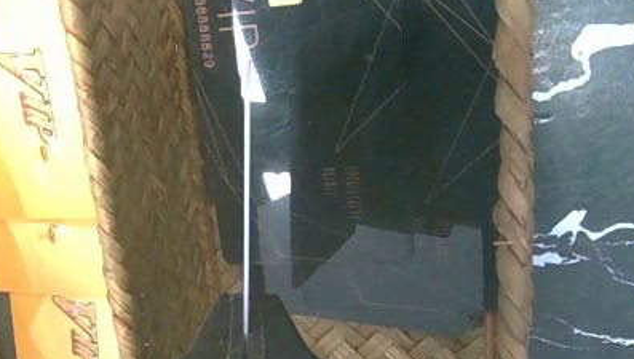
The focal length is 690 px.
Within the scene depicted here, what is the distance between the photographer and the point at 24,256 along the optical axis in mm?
214

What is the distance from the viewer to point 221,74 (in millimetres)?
181

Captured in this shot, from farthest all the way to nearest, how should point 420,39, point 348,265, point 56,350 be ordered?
point 56,350 → point 348,265 → point 420,39

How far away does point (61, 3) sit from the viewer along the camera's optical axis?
5.07 inches

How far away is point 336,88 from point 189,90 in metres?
0.04

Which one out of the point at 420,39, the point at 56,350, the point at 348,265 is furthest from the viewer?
the point at 56,350

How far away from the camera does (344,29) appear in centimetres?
17.2

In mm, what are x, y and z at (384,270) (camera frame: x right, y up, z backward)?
(18, -25, -192)

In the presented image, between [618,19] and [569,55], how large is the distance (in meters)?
0.01

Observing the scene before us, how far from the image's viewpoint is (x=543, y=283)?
194mm

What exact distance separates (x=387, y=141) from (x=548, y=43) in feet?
0.15

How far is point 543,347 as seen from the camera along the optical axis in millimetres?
199

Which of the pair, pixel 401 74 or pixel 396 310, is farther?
pixel 396 310

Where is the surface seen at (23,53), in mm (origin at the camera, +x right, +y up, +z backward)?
(-84, 36, -193)

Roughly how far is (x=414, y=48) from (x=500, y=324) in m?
0.07

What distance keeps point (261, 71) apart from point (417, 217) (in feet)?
0.18

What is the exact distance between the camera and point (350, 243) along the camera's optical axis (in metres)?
0.19

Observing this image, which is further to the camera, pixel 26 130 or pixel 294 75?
pixel 26 130

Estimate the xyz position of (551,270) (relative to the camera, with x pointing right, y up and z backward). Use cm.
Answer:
(6.3, -2.5, -19.2)

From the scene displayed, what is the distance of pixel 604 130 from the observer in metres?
0.18

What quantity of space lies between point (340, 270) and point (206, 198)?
0.04m

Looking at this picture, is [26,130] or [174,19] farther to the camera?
[26,130]

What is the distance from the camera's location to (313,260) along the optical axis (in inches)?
7.63
